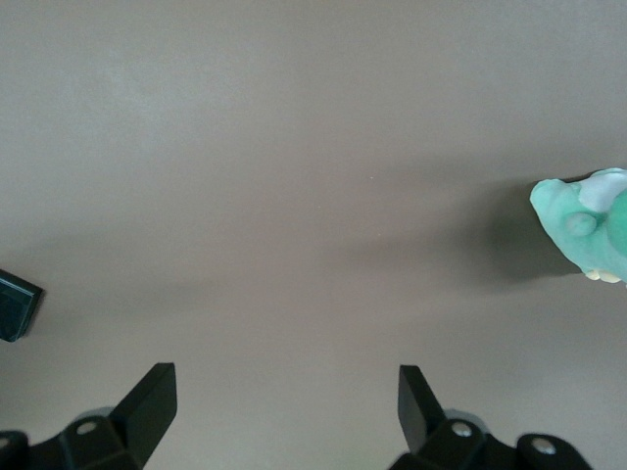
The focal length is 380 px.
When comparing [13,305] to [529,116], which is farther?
[13,305]

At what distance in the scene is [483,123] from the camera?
0.417m

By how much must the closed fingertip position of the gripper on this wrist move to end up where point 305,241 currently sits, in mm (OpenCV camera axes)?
(-2, -54, 297)

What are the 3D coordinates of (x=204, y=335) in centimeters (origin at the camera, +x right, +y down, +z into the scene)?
(-14.8, 13.2, 50.3)

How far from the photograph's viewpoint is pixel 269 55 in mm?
399

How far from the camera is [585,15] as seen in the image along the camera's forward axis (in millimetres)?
383

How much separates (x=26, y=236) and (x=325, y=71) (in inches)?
16.19

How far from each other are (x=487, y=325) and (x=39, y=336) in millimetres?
597

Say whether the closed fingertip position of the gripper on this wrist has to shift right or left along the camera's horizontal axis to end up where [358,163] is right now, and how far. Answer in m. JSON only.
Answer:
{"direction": "right", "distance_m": 0.059}

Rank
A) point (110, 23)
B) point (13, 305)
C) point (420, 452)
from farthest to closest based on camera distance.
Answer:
1. point (13, 305)
2. point (110, 23)
3. point (420, 452)

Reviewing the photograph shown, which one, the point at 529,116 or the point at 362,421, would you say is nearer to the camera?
the point at 529,116

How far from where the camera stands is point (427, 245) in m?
0.461

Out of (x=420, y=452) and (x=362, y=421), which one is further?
(x=362, y=421)

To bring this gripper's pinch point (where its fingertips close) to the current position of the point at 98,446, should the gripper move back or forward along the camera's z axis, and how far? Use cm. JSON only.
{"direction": "back", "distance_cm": 6.3}

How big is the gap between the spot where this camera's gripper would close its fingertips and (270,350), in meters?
0.360

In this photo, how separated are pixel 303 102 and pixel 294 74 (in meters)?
0.029

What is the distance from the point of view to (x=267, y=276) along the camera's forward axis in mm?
476

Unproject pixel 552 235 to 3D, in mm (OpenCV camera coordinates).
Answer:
(262, -1, 418)

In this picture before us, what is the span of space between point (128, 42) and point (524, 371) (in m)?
0.631

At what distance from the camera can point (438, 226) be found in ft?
1.487

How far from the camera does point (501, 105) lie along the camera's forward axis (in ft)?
1.347

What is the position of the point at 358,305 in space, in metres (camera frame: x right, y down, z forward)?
(0.054, 0.089, 0.487)

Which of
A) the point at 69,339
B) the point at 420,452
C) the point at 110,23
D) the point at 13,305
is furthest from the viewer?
the point at 69,339

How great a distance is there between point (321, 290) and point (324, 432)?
0.749 ft

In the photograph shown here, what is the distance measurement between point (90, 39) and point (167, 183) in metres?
0.166

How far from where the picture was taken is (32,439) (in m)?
0.559

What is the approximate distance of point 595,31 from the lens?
38.8 centimetres
